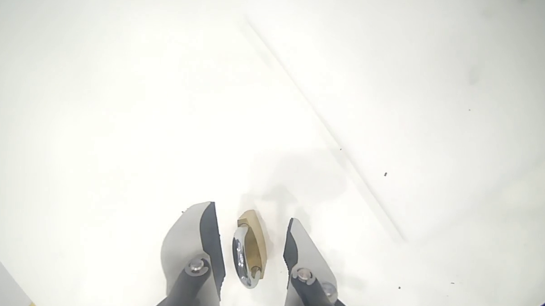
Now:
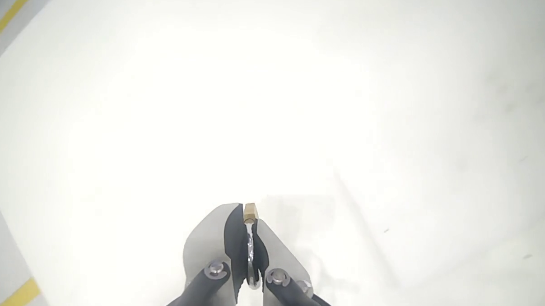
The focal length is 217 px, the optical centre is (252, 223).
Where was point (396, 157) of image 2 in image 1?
[389, 85]
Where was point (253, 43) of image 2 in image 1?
out of view
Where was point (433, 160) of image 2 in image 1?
[435, 82]
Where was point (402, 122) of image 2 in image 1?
[392, 38]
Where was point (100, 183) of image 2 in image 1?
[59, 176]
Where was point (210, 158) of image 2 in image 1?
[167, 125]
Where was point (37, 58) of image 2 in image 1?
out of view
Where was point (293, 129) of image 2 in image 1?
[258, 70]
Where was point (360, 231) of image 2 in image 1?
[354, 184]
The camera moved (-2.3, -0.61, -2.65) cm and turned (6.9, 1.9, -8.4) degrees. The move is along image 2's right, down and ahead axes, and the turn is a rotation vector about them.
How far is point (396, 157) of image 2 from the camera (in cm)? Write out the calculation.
Match in image 1: (389, 85)
Lens distortion: too large to triangulate
Estimated depth ≈ 17.9 cm
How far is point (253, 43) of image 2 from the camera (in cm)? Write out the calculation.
Match in image 1: out of view, so can't triangulate
Estimated depth ≈ 18.9 cm
